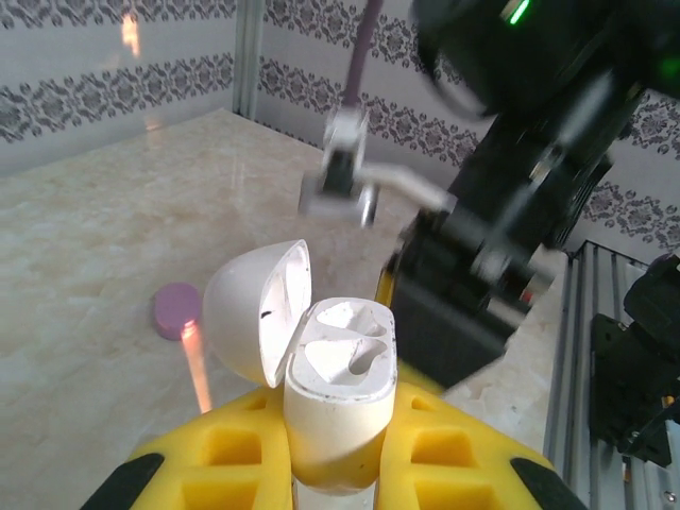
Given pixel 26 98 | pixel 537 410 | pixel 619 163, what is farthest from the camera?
pixel 619 163

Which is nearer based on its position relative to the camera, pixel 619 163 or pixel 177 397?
pixel 177 397

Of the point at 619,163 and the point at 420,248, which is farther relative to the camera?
the point at 619,163

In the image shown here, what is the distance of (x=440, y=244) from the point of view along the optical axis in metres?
0.195

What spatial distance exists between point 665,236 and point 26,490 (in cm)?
84.9

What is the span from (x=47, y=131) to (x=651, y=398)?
32.13 inches

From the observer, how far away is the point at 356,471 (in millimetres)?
72

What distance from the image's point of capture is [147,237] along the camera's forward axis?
50.4cm

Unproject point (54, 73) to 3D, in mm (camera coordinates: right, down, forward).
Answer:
(-377, -250, 559)

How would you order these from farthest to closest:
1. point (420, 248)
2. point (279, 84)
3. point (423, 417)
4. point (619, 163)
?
point (279, 84) → point (619, 163) → point (420, 248) → point (423, 417)

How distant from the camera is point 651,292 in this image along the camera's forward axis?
1.312 feet

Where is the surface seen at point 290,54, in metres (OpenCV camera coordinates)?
(-0.083, -0.402, 0.820)

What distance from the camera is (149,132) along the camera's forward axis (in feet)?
2.421

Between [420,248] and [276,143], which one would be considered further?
[276,143]

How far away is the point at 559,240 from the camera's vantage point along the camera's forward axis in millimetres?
227

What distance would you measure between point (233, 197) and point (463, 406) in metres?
0.416

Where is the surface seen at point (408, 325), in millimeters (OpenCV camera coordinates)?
(34, 31, 190)

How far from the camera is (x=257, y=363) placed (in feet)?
0.232

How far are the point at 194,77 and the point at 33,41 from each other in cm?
29.1

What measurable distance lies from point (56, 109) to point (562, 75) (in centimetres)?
64.4

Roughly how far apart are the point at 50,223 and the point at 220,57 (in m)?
0.490

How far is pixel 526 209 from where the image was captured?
0.658 feet

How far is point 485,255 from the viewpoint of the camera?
0.181 meters
